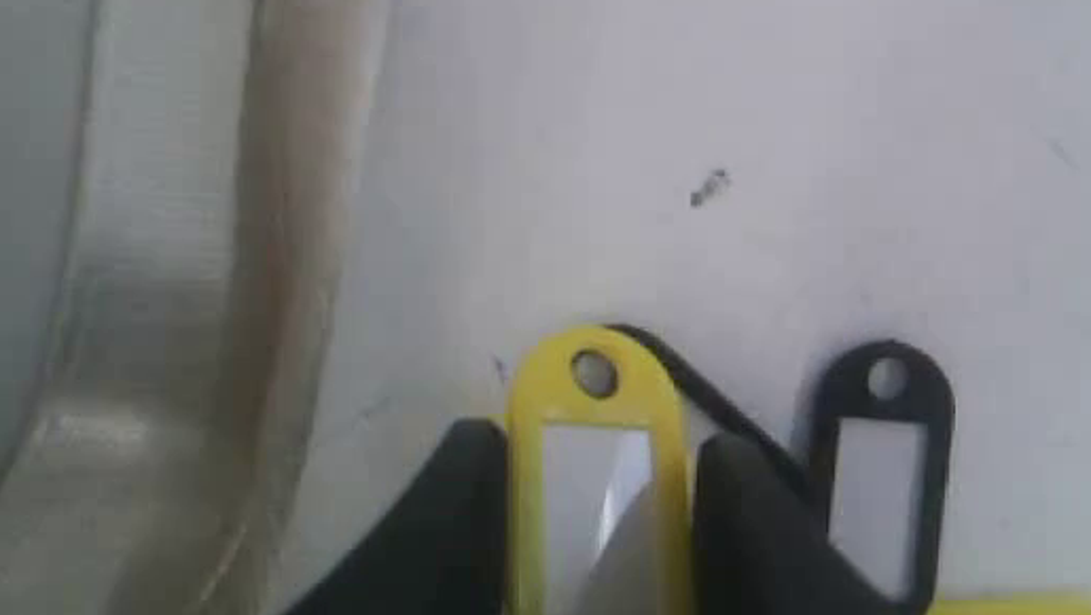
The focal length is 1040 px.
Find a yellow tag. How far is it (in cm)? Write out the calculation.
Location: (598, 573)
Opposite edges: (511, 551), (687, 551)
Span in the image = 687 - 511 = 176 px
True span: about 1.8 cm
Distance from the camera = focal length * true span / span in the image = 1040 * 1.8 / 176 = 10.6 cm
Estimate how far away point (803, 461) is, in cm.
16.8
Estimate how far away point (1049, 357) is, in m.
0.172
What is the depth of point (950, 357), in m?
0.170
